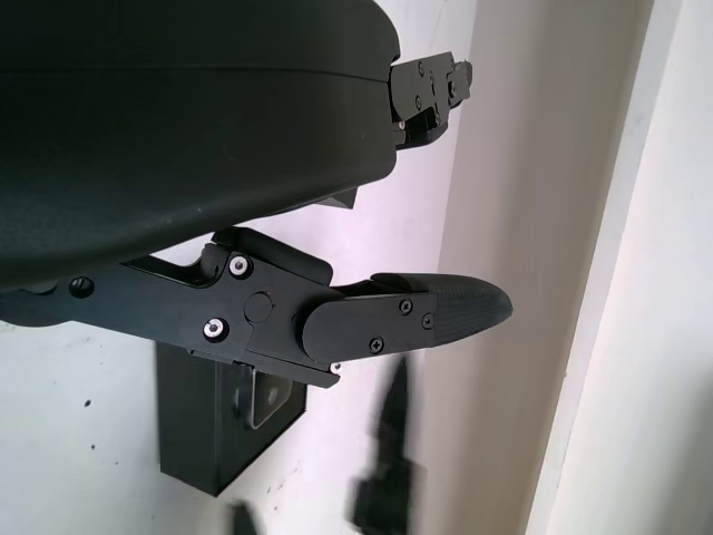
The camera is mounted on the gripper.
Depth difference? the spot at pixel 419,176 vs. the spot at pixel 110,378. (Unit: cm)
The additional distance from the camera to the spot at pixel 419,176, beyond the spot at pixel 110,378, is 31 cm.
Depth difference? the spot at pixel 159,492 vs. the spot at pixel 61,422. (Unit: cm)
The additional distance from the camera to the spot at pixel 159,492, beyond the spot at pixel 61,422, is 5 cm.
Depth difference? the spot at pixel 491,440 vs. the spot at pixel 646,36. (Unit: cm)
The additional distance from the camera to the spot at pixel 491,440, beyond the spot at pixel 646,36, is 15 cm.
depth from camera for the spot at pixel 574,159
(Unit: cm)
The camera is separated from the spot at pixel 574,159 by 61 cm.
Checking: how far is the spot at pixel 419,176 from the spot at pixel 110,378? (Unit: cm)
The actual distance between the spot at pixel 419,176 and the spot at pixel 110,378 is close to 39 cm.
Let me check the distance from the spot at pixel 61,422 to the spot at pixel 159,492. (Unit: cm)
The straight-line distance between the spot at pixel 61,422 and the spot at pixel 159,492 is 7 cm.
